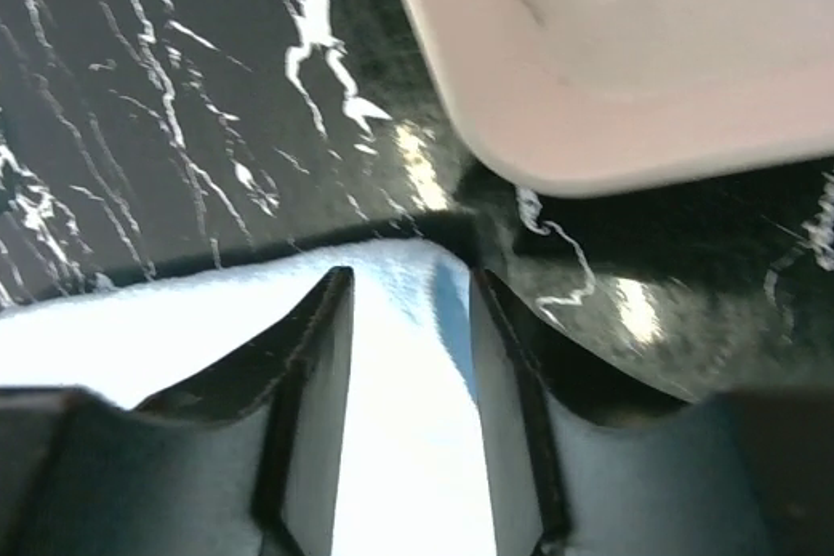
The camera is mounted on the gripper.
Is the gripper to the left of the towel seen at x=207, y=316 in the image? nope
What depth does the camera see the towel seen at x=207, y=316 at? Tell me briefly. Around 0.23 m.
